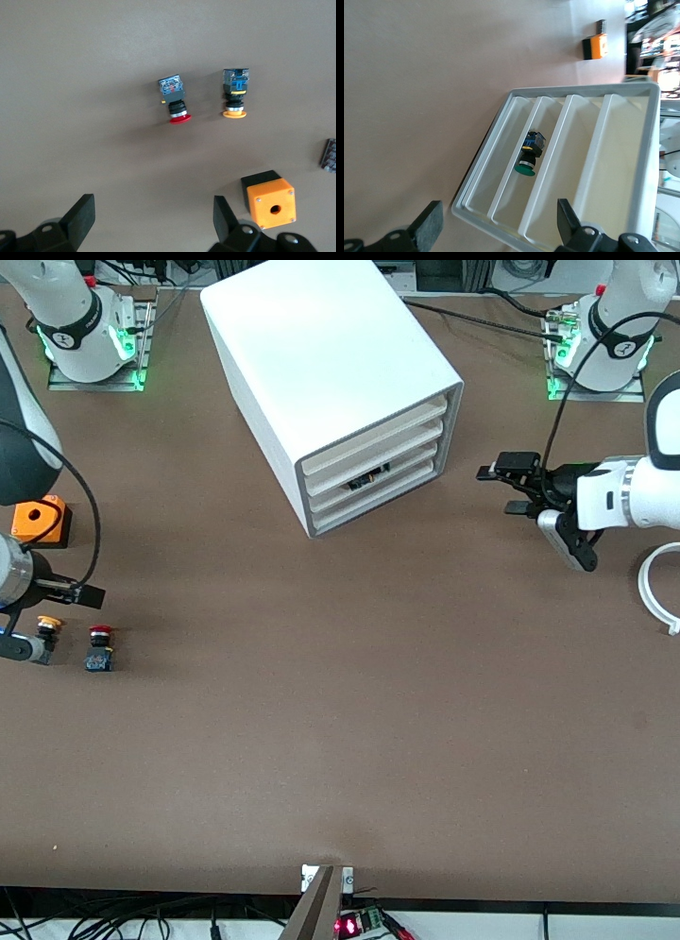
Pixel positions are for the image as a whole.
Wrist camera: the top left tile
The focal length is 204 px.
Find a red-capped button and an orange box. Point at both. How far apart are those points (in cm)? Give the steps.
Red-capped button: pixel (176, 102), depth ≈ 33.6 cm
Orange box: pixel (270, 202), depth ≈ 36.2 cm
Difference across the image ≈ 24.4 cm
Depth difference = 36.2 - 33.6 = 2.6 cm
Distance = sqrt(difference across the image^2 + depth difference^2) = sqrt(24.4^2 + 2.6^2) = 24.5 cm
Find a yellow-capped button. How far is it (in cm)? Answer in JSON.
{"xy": [235, 93], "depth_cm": 32.4}
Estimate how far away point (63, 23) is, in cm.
30.6
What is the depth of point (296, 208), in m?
0.450
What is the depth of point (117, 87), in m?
0.342
